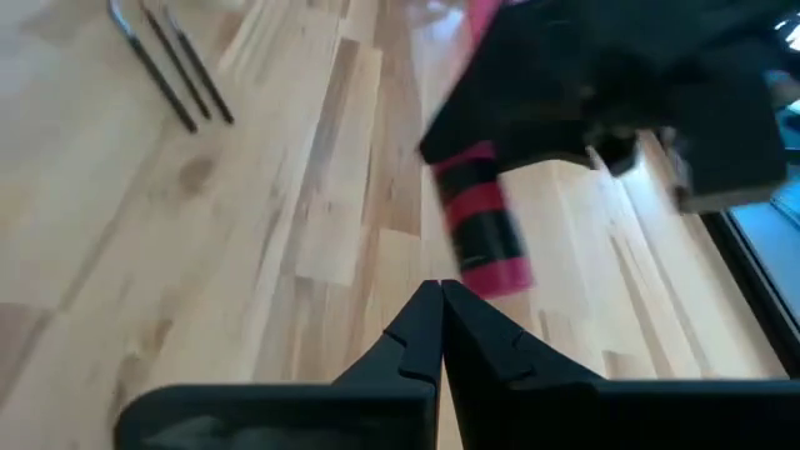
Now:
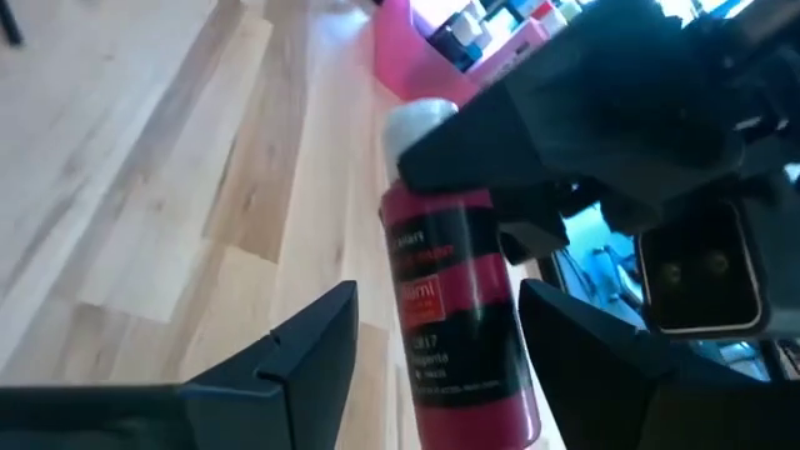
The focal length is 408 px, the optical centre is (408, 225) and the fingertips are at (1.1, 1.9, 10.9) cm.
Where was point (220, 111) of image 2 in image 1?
[356, 130]
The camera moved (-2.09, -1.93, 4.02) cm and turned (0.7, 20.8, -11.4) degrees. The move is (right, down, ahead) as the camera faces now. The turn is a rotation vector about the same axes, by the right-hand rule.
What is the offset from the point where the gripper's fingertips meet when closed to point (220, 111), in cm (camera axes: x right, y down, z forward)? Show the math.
Match in image 1: (356, 130)
Lens distortion: small
Corrected for the turn = (356, 130) rotated by (-0.7, -20.8, 11.4) degrees = (215, 100)
Disparity in y = 100 - 111 = -11 px
Pixels from centre = 100 - 225 = -125 px
Depth = (focal length × move down - pixels from centre × move ahead) / disparity = (408 × (-1.93) - (-125) × 4.02) / (-11) = (-787.44 - (-502.5)) / (-11) = -284.94 / (-11) = 25.9 cm
Right of the camera = (x - centre x) × depth / focal length = (220 - 408) × 25.9 / 408 = -11.9 cm
Down from the camera = (y - centre y) × depth / focal length = (111 - 225) × 25.9 / 408 = -7.2 cm
From the fingertips = (right, down, depth) - fingertips = (-11.9, -7.2, 25.9) - (1.1, 1.9, 10.9) = (-13.0, -9.1, 15.0) cm
Is that point where the fingertips would close? no
